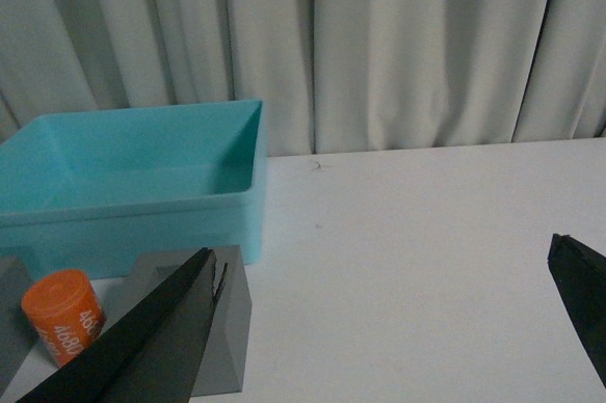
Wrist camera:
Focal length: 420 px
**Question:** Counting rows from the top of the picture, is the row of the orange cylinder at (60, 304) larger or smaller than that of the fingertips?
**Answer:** Larger.

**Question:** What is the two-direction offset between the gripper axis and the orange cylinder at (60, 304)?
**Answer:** 218 mm left and 186 mm down.

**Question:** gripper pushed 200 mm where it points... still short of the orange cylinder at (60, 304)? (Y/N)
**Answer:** N.

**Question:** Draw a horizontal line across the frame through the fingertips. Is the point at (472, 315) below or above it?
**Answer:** Below.

